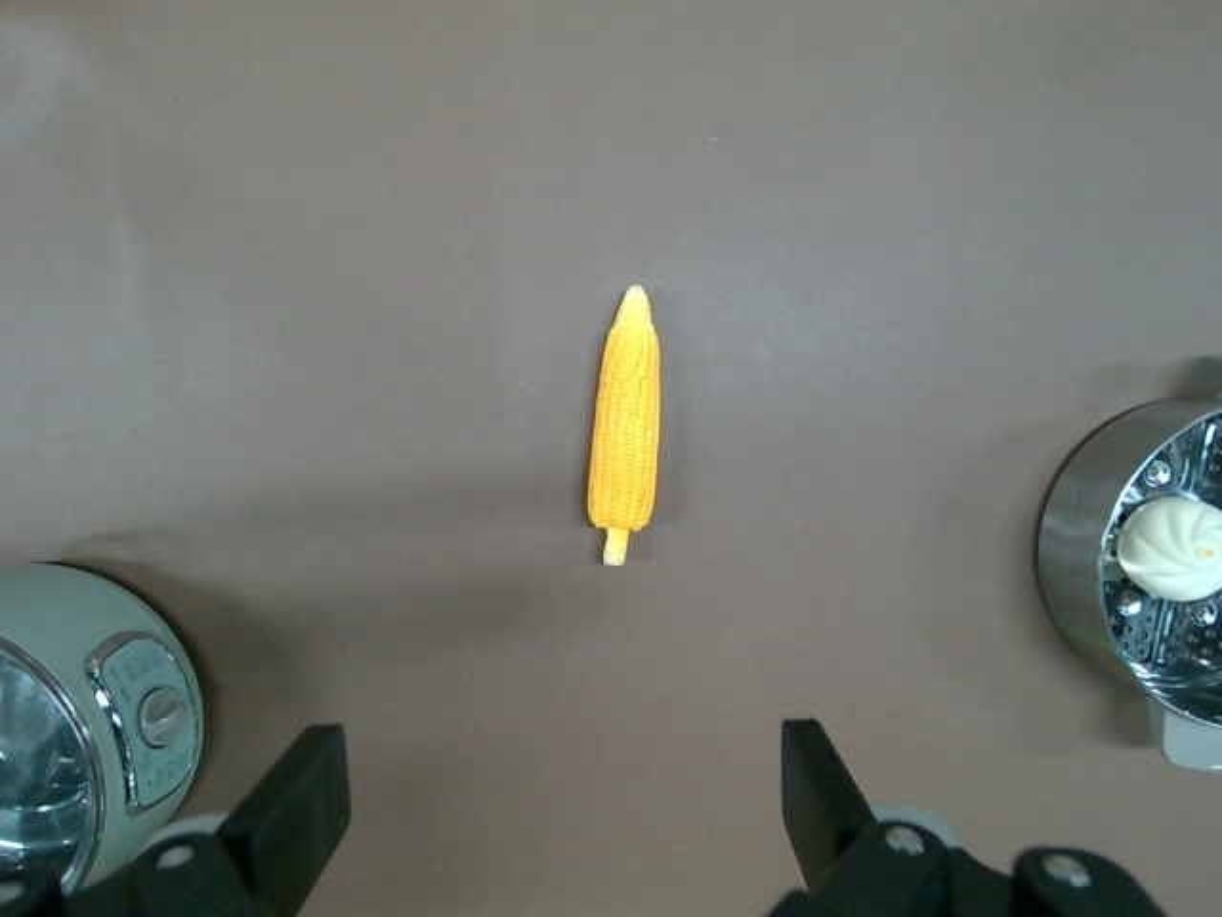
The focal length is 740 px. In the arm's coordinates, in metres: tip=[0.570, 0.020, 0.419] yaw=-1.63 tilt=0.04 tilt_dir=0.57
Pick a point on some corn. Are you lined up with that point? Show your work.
Corn: pixel (617, 495)
Where the gripper would land: (607, 496)
Offset right in the picture ≈ 0.008 m
Offset up in the picture ≈ 0.000 m
Picture right, in the arm's axes = (cos(yaw), sin(yaw)) = (cos(-1.63), sin(-1.63)) = (-0.059, -0.998)
Picture up, in the arm's axes = (-sin(yaw), cos(yaw)) = (0.998, -0.059)
Move = offset right × picture right + offset up × picture up = 0.008 × (-0.059, -0.998) + 0.000 × (0.998, -0.059) = (0.000, -0.008) m
New position = tip + move = (0.570, 0.020) + (0.000, -0.008) = (0.570, 0.012) m
Distance to move = √(0.000² + (-0.008)²) = 0.008 m
Lined up (within 0.02 m)? 0.008 < 0.02, so yes
